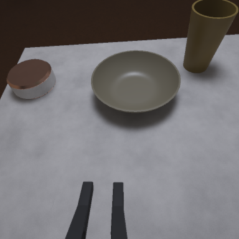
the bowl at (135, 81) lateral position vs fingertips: Right by 4.1 cm.
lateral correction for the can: Left by 15.3 cm.
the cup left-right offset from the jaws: Right by 14.7 cm.
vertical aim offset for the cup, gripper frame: Up by 8.0 cm.
